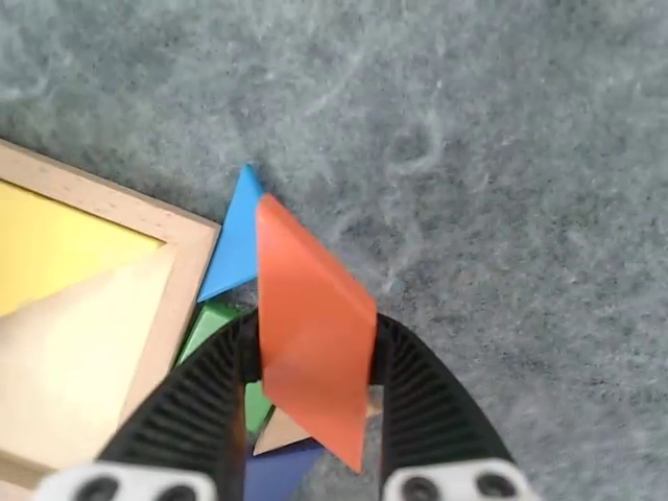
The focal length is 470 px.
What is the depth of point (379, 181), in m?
0.16
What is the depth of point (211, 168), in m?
0.15
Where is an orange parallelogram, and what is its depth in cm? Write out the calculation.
Pixel: (308, 282)
Edge pixels: (260, 334), (375, 331)
Apparent span = √((375 - 260)² + (334 - 331)²) = 115 px
Real span ≈ 2.8 cm
Distance from the camera = focal length × real span / apparent span = 470 × 2.8 / 115 = 11.4 cm
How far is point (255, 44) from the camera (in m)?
0.15
